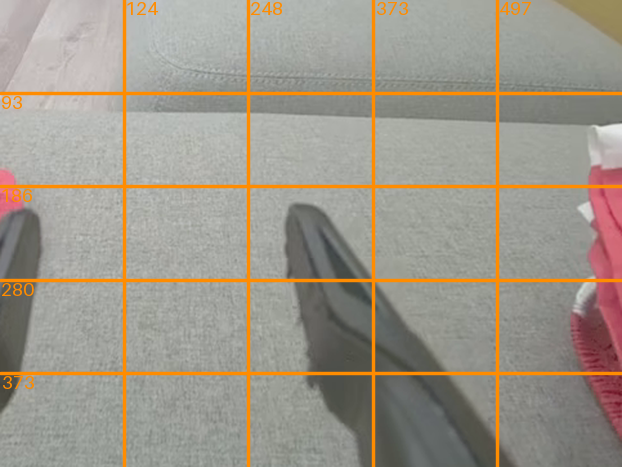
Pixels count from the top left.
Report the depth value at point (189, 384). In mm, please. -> 237 mm
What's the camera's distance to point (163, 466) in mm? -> 211 mm
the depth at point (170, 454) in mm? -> 214 mm
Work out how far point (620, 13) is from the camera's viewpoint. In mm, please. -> 840 mm
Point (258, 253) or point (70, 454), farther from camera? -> point (258, 253)
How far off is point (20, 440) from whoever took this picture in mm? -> 206 mm
